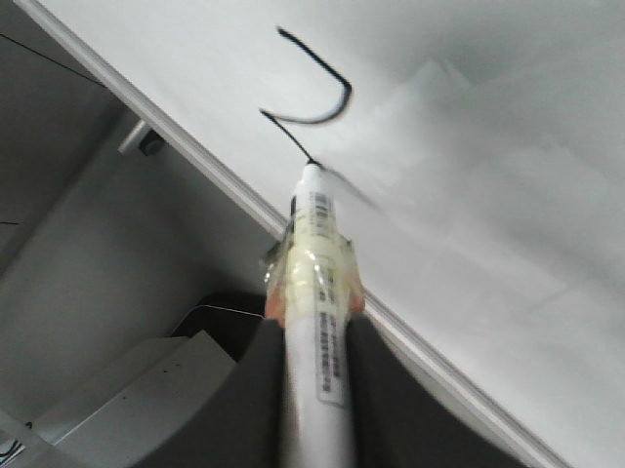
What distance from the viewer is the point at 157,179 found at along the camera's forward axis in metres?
1.211

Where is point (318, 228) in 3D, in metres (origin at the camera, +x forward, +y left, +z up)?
(0.136, -0.001, -0.001)

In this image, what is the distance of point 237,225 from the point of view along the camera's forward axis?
45.22 inches

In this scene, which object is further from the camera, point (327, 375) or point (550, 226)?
point (550, 226)

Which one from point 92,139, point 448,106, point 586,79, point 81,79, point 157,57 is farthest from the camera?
point 92,139

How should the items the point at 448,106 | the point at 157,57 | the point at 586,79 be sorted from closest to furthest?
the point at 586,79
the point at 448,106
the point at 157,57

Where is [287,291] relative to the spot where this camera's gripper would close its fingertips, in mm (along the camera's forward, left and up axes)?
(3, 8, 15)

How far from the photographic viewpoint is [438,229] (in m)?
0.149

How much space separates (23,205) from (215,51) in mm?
1221

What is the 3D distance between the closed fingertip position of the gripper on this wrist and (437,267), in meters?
0.064

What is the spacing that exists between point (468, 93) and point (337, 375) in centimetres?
6.7

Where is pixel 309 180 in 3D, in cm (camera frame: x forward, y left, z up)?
(15.8, 0.2, 1.4)

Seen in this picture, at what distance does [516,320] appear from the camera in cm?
15.2

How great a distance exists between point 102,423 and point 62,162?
2.443 feet

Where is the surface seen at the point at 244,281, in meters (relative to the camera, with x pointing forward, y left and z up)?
(1.136, 0.171, -0.137)

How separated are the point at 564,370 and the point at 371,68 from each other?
11.1 centimetres

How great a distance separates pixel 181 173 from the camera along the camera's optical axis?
1.196 m

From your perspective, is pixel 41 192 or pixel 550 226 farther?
pixel 41 192

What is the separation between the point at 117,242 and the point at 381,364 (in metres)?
1.251

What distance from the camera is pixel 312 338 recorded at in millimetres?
102

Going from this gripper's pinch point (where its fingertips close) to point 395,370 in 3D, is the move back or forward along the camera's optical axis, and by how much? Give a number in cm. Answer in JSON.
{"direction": "back", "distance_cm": 2.9}

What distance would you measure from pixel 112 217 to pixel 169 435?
2.270 feet

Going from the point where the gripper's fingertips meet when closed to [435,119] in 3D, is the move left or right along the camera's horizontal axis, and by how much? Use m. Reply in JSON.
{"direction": "right", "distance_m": 0.029}

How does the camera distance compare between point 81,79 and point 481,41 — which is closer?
point 481,41

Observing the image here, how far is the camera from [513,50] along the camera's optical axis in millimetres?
92

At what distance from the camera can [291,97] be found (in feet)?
0.520

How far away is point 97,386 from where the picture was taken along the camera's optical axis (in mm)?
813
